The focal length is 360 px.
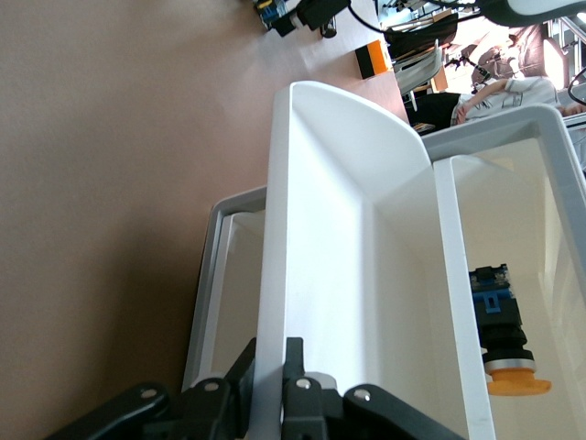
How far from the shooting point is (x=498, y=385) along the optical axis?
0.212m

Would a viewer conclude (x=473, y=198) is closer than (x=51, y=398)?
No

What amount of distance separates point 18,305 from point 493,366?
28.6 cm

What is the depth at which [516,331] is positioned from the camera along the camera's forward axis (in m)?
0.222

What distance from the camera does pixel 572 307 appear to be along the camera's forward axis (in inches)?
9.13

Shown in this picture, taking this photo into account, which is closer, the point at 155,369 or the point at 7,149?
the point at 7,149

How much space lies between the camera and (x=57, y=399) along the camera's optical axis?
21.4 centimetres

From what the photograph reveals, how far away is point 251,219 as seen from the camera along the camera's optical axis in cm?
34.7

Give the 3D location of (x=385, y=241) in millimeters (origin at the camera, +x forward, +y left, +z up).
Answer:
(290, -73, -14)

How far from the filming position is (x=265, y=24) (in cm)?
51.5

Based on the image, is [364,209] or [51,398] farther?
[364,209]

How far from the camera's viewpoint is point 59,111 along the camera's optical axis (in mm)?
244

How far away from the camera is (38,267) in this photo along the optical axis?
21.8 cm

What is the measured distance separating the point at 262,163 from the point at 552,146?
31.2 cm

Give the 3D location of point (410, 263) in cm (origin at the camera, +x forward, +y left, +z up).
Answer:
(30.6, -9.9, -3.4)

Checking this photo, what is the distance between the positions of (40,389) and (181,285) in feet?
0.402

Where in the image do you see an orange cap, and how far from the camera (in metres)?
(513, 379), 0.210 metres

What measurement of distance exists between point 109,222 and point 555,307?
390mm
